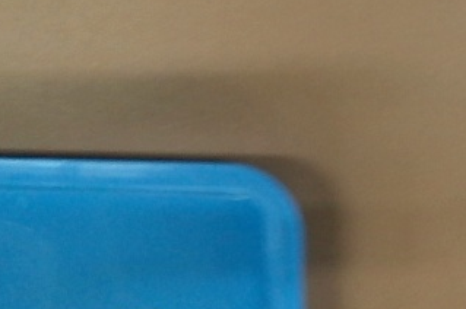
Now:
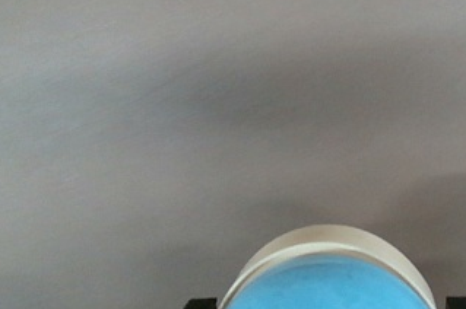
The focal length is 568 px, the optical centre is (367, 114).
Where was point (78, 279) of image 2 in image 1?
[353, 86]
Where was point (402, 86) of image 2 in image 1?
out of view
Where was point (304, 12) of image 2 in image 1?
out of view
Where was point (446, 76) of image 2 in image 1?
out of view
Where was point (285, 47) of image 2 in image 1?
out of view
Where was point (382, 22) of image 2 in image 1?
out of view
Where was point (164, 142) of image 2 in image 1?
out of view
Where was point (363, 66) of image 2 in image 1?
out of view
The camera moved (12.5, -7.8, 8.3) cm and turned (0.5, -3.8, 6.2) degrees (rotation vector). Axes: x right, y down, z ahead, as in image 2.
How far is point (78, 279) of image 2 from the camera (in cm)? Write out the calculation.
Same point in image 1: (353, 86)
Lens distortion: small
Without the rotation = (353, 86) rotated by (-0.5, 3.8, -6.2) degrees = (388, 91)
Disparity in x = 388 - 78 = 310 px
Pixels from centre = 388 - 367 = 21 px
Depth = (focal length * move right - pixels from centre * move ahead) / disparity = (568 * 12.5 - 21 * 8.3) / 310 = (7100 - 174.3) / 310 = 6925.7 / 310 = 22.3 cm
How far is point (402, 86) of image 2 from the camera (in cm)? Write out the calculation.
Same point in image 1: out of view, so can't triangulate
Depth ~ 19.4 cm
